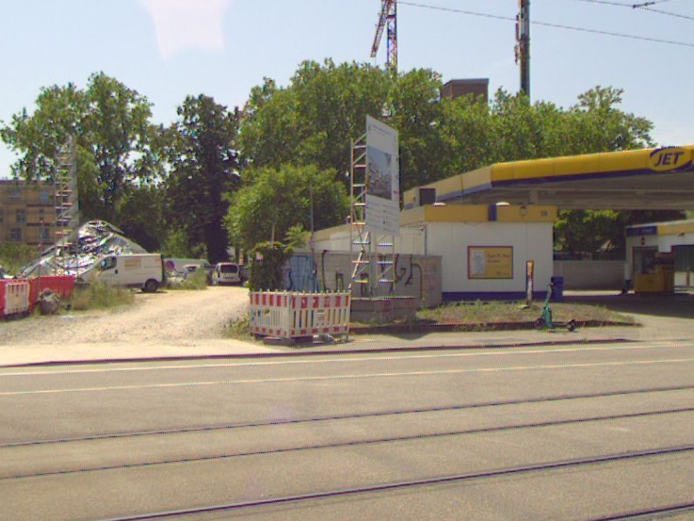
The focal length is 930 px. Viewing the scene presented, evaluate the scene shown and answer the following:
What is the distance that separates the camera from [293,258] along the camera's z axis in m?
23.6

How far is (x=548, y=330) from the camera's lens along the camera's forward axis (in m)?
23.0

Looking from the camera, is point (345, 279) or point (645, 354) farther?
point (345, 279)

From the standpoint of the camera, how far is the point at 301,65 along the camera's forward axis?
79.3 metres

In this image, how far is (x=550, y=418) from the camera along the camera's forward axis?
9.66m

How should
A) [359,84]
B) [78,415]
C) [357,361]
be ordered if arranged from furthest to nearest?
1. [359,84]
2. [357,361]
3. [78,415]

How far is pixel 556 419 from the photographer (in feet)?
31.7

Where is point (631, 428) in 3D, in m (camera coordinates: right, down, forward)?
(2.68, 1.53, 9.13)

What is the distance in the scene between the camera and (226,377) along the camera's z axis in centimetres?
1281

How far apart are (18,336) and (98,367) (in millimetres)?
5831

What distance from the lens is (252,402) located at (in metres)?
10.5

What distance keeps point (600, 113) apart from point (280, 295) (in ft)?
216

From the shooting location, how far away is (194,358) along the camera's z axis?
52.6 ft

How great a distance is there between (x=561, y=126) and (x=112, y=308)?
187 ft

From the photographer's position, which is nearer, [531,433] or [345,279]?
[531,433]

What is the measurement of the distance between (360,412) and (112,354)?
847cm

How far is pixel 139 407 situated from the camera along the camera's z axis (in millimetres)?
10046

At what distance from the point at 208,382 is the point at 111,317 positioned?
13.5m

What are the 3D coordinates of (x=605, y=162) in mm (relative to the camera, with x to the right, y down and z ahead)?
(9341, -3441, 34947)

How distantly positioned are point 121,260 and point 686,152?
2672 centimetres

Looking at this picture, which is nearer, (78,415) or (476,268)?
(78,415)

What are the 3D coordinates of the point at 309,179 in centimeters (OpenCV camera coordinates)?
(-275, -541, 6452)

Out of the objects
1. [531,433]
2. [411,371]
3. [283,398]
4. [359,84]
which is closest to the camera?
[531,433]
